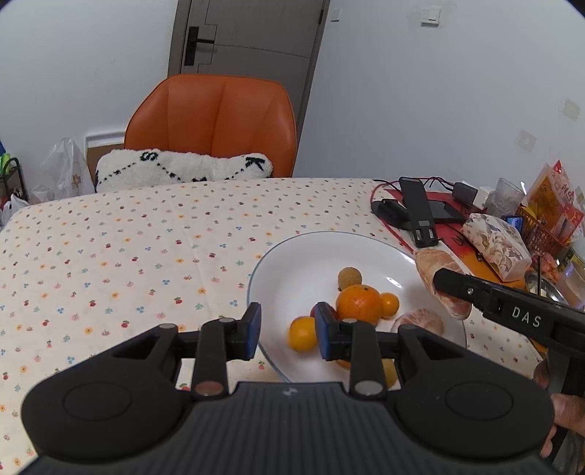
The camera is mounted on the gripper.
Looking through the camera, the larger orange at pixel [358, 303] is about 22.6 cm away.
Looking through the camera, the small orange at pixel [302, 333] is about 20.6 cm away.
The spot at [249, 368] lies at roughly 19.9 cm from the camera.
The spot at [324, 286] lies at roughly 27.7 cm from the camera.
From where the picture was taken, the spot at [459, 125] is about 77.2 cm away.
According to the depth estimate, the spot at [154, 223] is 32.3 cm from the camera.
